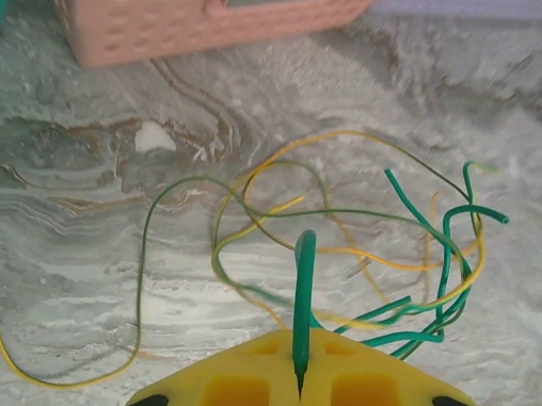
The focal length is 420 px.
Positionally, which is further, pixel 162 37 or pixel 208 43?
pixel 208 43

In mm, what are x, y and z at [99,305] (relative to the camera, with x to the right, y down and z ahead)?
(-82, 49, 205)

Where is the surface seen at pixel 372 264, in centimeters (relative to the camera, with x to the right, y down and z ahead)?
(6.7, 4.1, 27.3)

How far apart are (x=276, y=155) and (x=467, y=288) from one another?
170 mm

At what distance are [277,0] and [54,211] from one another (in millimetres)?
147

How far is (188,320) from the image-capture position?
220 mm

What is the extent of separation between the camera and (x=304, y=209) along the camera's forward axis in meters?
0.261

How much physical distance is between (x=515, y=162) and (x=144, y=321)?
1.078ft

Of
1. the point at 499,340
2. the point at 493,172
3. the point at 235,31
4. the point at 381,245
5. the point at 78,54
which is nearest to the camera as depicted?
the point at 78,54

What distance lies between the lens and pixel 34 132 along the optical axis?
21.0cm

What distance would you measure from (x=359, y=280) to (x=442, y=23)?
0.244 metres

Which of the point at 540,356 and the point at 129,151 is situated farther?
the point at 540,356

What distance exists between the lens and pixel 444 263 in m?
0.296

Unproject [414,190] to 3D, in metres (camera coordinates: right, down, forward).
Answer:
(0.105, -0.009, 0.301)

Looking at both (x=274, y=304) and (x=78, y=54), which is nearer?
(x=78, y=54)

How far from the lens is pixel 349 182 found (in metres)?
0.279

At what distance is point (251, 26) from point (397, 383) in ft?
0.718

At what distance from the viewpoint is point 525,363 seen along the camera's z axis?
0.309m

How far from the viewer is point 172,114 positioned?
240mm

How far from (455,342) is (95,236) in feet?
0.795

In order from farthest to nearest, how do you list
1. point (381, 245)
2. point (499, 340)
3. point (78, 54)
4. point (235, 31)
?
1. point (499, 340)
2. point (381, 245)
3. point (235, 31)
4. point (78, 54)

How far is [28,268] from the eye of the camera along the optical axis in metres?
0.197

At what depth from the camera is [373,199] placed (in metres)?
0.285
